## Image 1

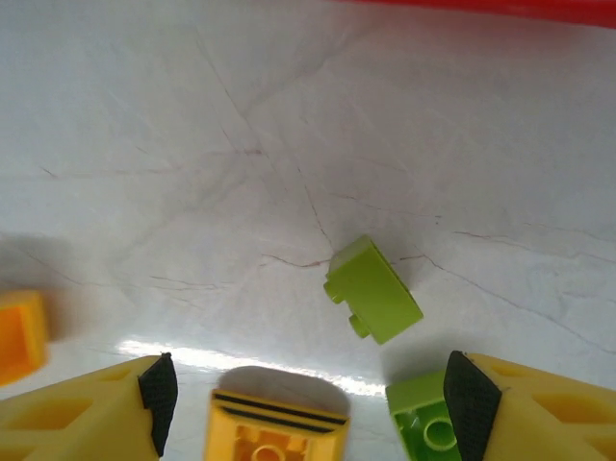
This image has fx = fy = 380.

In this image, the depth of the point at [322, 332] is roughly 167 millimetres.
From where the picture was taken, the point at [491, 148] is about 151 millimetres away.
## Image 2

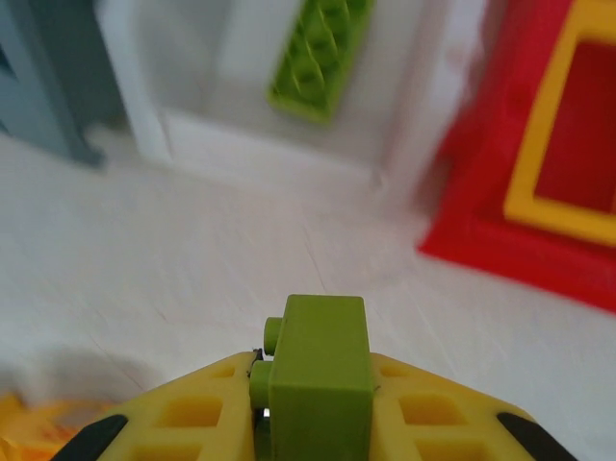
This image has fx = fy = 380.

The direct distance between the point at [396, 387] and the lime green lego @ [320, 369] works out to 15 millimetres.
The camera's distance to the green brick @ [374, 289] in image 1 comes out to 131 millimetres.
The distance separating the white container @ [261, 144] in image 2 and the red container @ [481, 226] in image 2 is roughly 93 millimetres.
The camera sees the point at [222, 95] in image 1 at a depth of 159 millimetres.
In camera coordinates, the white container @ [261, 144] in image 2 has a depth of 153 millimetres.
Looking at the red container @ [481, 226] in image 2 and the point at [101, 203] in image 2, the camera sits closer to the red container @ [481, 226] in image 2.
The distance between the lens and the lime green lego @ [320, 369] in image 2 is 70 millimetres.
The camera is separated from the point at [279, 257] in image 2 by 201 millimetres.
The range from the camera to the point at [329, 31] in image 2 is 170 millimetres.
